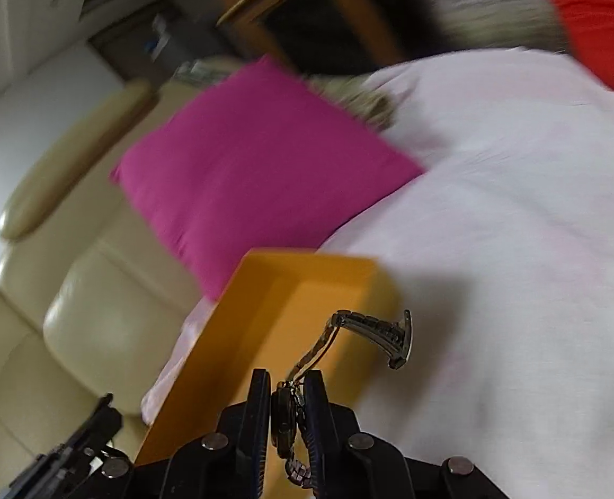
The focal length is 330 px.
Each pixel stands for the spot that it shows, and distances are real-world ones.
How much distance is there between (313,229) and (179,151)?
24.5cm

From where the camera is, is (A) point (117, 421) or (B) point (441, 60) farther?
(B) point (441, 60)

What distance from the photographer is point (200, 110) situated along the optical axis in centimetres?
49.8

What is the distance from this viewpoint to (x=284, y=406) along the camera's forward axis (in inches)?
4.39

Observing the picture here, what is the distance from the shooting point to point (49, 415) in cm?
47.9

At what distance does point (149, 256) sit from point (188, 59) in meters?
4.164

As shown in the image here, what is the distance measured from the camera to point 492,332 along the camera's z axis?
242 mm

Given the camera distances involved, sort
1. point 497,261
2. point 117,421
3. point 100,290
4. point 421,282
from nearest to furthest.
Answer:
point 117,421 < point 497,261 < point 421,282 < point 100,290

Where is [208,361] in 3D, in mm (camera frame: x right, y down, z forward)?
(-117, 132, 361)

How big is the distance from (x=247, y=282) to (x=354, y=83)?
0.628 m

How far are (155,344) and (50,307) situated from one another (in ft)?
0.931

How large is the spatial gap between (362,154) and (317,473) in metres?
0.457

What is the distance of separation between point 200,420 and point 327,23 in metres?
0.963

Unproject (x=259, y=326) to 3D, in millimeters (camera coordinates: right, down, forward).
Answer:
(-60, 97, 403)

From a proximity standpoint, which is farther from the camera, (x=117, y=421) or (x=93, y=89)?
(x=93, y=89)

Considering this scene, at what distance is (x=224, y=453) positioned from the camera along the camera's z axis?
67 millimetres

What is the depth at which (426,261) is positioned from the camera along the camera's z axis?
34.6 centimetres

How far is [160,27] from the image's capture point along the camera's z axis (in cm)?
324.4

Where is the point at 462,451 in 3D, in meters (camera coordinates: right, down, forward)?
(0.120, 0.143, 0.187)

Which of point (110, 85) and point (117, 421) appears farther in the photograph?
point (110, 85)

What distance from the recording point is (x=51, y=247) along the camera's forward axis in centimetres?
54.2

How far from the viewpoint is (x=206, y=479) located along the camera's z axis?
0.058 m

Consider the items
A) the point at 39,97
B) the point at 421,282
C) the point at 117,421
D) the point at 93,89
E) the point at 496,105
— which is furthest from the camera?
the point at 93,89
